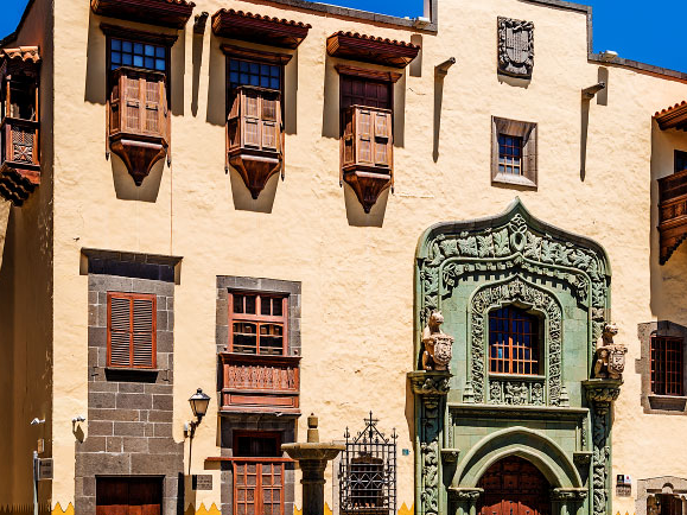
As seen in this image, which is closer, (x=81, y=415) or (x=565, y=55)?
(x=81, y=415)

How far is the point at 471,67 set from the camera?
25386 millimetres

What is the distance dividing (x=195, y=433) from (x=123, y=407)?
128cm

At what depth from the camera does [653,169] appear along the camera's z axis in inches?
1065

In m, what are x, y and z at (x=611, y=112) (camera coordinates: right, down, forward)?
(5.46, -2.96, 26.59)

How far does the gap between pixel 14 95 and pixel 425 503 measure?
1027cm

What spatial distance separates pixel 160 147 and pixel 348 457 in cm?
637

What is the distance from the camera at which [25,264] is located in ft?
76.6

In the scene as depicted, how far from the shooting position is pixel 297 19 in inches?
941

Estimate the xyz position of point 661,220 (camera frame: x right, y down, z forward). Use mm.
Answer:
(6565, -773, 26877)

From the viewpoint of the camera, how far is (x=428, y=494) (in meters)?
23.9

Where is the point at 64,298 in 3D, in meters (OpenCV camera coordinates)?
(-4.57, 0.67, 21.59)

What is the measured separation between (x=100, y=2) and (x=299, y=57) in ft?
12.5

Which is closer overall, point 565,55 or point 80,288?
point 80,288

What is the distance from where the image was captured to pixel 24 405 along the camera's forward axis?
22.7m

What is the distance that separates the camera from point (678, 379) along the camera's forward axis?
2674 centimetres

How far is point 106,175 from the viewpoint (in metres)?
22.1

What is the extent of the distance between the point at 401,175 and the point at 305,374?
4.24m

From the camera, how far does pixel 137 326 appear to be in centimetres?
2197

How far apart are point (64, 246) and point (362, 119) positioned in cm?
587
